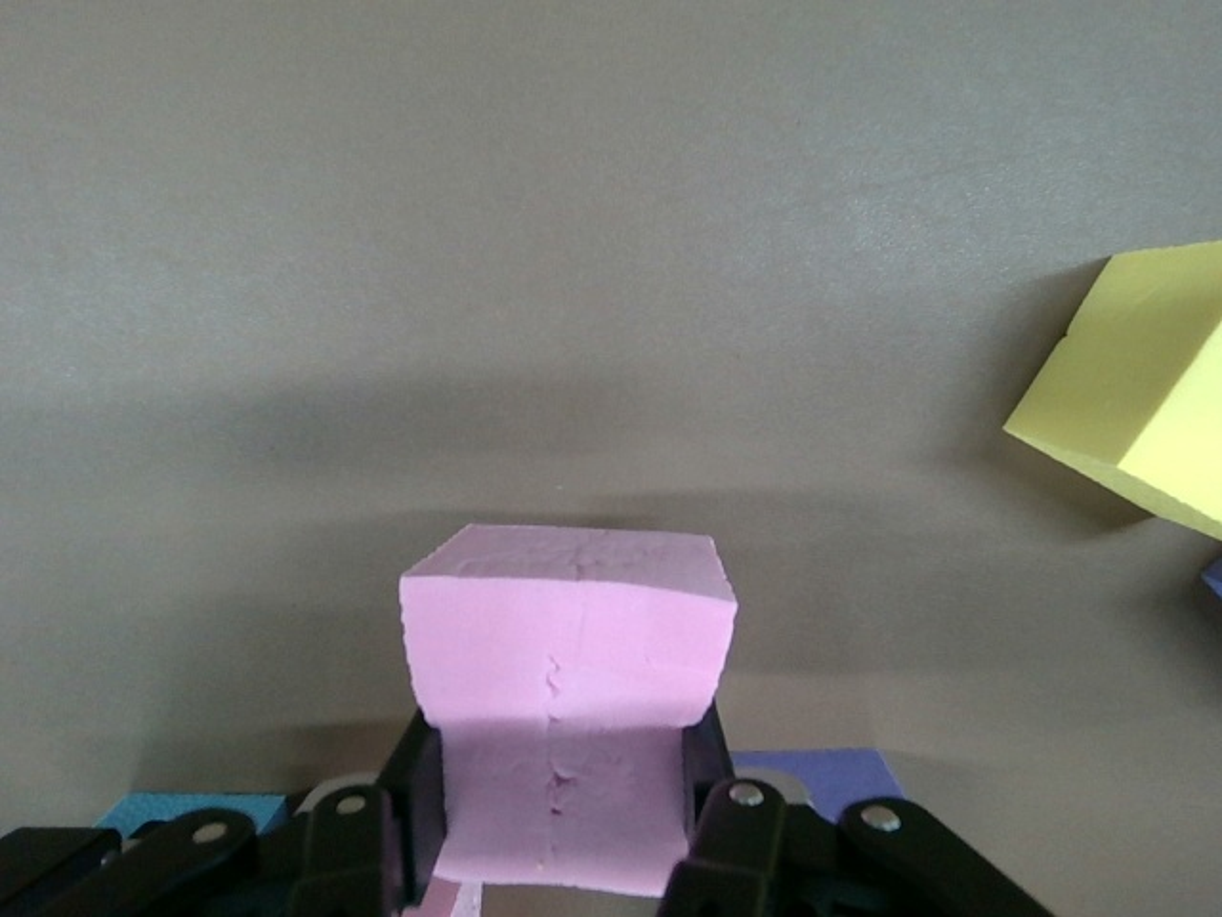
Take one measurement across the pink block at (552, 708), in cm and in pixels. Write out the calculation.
Real size ≈ 5.2 cm
Edge pixels: (418, 702), (699, 716)
Size in the image = √((699 - 418)² + (716 - 702)²) = 281 px
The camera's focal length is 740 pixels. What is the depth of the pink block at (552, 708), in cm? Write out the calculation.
Depth = focal length × real size / size in the image = 740 × 5.2 / 281 = 13.7 cm
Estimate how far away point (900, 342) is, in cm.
23.0
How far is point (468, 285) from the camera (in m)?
0.231
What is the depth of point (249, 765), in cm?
26.1
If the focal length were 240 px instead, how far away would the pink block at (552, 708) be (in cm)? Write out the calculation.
Depth = focal length × real size / size in the image = 240 × 5.2 / 281 = 4.4 cm
